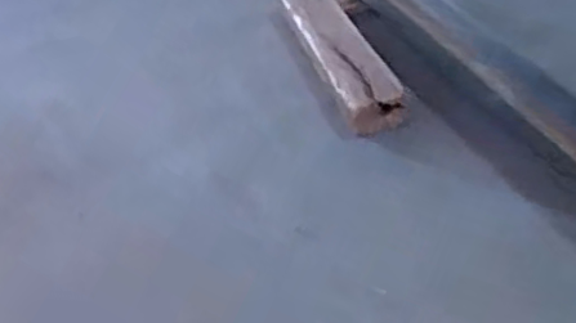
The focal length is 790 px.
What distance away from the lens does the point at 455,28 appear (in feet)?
3.635

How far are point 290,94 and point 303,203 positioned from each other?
0.259 m

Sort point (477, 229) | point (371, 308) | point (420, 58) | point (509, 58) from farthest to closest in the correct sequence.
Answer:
point (420, 58), point (509, 58), point (477, 229), point (371, 308)

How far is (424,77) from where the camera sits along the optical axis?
1157mm

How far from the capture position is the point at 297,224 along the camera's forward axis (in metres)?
0.968

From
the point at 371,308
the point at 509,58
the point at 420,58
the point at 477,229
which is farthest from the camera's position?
the point at 420,58

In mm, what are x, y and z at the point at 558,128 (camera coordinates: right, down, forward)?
(324, -40, 942)

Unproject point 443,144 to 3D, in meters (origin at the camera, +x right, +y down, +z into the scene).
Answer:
(0.206, -0.022, 1.039)

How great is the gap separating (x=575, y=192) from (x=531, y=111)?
5.36 inches

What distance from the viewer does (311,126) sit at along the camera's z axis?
1112 millimetres

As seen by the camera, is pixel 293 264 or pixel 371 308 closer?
pixel 371 308

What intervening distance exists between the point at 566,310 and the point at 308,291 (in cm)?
27.0

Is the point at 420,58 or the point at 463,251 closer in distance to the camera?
the point at 463,251

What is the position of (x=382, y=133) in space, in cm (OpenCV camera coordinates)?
(12.6, -3.8, 105.6)

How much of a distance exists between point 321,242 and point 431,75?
0.348 meters

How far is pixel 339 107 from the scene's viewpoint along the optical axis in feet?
3.568

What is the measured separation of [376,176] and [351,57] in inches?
8.34

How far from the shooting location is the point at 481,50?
108.4 cm

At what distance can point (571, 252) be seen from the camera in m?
0.848

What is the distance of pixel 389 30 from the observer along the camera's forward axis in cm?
127.3

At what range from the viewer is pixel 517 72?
102.0cm

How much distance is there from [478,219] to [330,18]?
1.517 ft

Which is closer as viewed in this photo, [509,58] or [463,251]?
[463,251]
